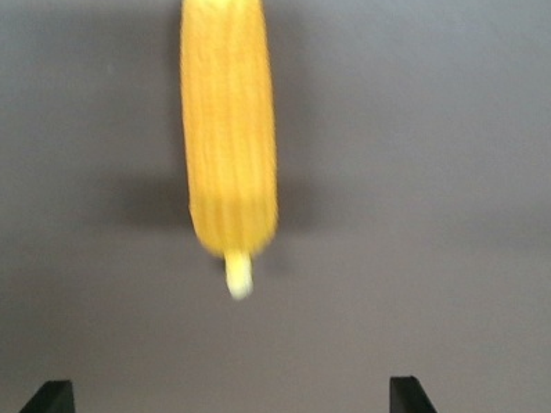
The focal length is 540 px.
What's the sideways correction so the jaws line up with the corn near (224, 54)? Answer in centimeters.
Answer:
left by 1.0cm
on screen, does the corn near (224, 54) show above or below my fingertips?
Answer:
above
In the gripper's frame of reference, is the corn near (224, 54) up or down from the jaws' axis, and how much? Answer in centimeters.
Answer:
up by 11.4cm
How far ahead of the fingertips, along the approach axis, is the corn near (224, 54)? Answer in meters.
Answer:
0.117m
